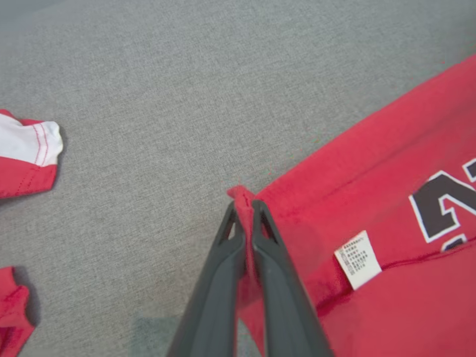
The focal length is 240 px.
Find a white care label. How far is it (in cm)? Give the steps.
Pixel: (358, 259)
Edge pixels: (349, 240), (369, 279)
Size in pixels = √((369 − 349)² + (279 − 240)²) = 44 px
True size ≈ 2.8 cm
Depth = focal length × true size ÷ size in pixels = 240 × 2.8 ÷ 44 = 15.3 cm
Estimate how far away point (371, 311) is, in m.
0.153
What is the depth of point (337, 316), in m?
0.151
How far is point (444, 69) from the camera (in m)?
0.199
